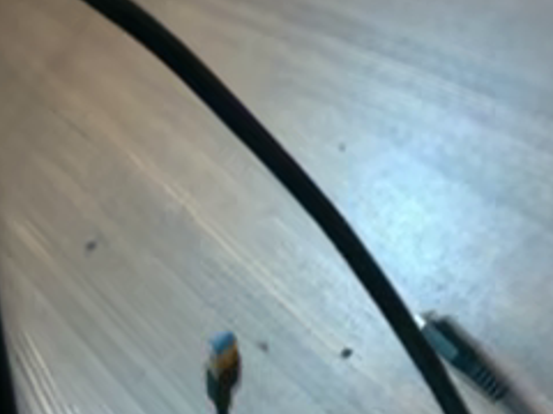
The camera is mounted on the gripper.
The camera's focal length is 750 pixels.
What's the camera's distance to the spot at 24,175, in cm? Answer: 51.7 cm
